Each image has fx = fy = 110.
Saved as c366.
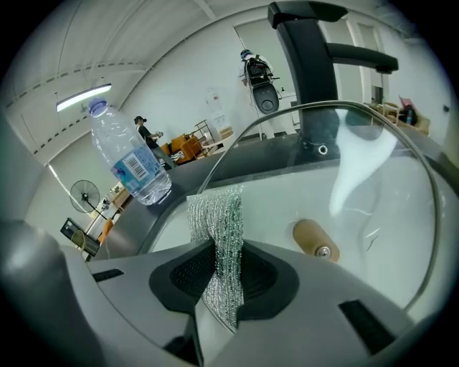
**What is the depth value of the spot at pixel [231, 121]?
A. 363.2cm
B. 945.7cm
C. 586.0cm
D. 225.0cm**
D.

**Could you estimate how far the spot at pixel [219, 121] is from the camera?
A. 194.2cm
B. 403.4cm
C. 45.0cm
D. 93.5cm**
A.

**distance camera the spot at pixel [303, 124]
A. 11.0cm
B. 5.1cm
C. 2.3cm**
A.

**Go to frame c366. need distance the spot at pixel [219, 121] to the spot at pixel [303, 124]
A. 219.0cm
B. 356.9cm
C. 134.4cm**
A.

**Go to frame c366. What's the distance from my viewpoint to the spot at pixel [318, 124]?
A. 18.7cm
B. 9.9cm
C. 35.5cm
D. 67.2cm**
B.

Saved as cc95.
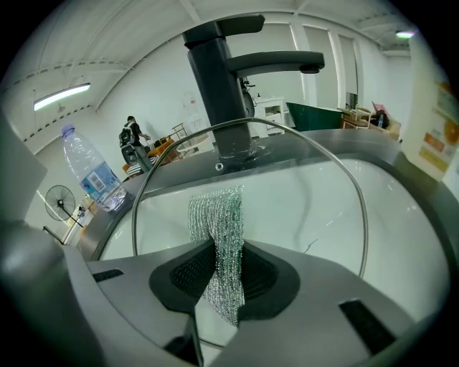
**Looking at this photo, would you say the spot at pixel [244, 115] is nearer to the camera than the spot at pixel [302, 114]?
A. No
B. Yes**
B.

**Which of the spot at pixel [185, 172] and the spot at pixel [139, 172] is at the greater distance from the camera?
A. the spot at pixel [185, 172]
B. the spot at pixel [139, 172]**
B.

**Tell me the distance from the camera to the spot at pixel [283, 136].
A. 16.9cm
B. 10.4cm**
A.

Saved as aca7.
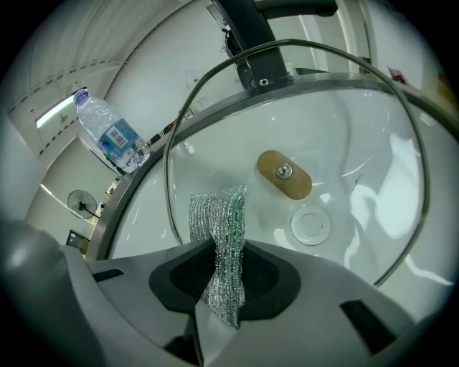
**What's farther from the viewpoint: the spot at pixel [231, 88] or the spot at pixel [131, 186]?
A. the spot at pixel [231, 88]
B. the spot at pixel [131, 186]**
A.

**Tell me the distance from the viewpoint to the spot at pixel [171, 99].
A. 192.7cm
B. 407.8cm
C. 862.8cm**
A.

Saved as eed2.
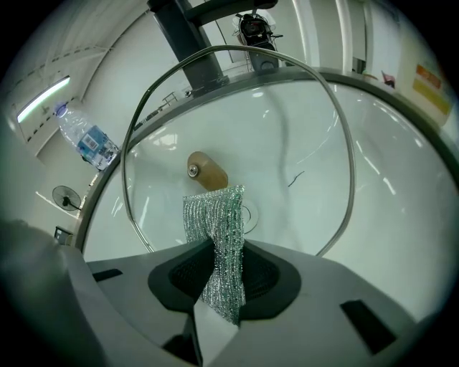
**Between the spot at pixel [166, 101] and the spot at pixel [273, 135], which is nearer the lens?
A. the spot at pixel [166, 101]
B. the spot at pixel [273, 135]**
B.

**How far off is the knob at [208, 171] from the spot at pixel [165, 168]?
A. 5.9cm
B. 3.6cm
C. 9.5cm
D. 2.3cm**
C.

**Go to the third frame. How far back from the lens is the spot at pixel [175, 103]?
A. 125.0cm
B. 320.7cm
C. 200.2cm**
C.

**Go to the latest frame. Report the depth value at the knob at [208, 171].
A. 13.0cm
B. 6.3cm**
A.

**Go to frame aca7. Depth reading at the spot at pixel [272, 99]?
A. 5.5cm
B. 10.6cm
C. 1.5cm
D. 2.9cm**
B.

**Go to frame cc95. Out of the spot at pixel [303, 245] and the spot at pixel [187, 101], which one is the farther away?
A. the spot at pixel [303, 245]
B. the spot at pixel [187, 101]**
B.

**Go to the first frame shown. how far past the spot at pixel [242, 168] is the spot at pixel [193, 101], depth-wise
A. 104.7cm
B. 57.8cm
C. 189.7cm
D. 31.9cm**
C.

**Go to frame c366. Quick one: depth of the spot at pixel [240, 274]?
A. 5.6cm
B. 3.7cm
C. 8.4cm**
C.

